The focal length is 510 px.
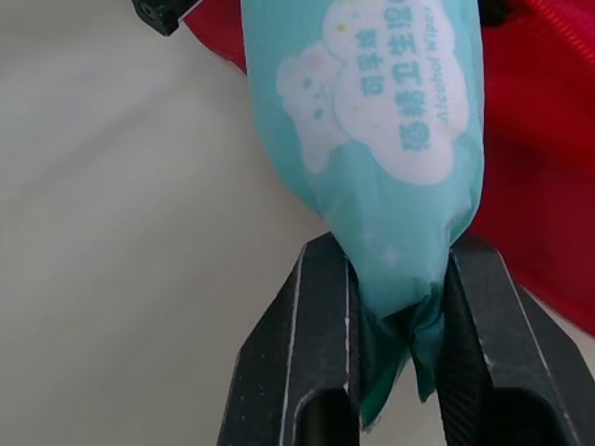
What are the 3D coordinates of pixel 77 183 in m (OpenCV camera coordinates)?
(-0.084, -0.015, 0.198)

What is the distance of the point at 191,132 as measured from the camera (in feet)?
0.65

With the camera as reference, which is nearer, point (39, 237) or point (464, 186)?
point (464, 186)

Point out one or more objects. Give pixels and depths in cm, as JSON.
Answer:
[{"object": "teal wipes packet", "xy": [369, 97], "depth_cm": 7.9}]

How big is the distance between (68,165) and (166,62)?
58mm

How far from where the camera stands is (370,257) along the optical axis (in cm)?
7.1

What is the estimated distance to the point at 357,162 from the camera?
0.247 ft

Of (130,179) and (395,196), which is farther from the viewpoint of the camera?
(130,179)

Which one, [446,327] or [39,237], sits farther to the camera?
[39,237]

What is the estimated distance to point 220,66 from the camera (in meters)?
0.21

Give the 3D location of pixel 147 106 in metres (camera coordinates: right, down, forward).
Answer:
(-0.060, -0.047, 0.208)

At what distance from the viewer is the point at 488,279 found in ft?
0.22

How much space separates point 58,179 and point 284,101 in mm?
146

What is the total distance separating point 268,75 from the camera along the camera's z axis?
0.09m

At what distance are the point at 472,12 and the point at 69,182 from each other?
6.40 inches

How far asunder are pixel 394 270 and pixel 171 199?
0.433ft

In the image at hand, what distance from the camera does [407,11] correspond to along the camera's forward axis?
8.4 cm

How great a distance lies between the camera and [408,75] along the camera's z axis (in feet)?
0.26
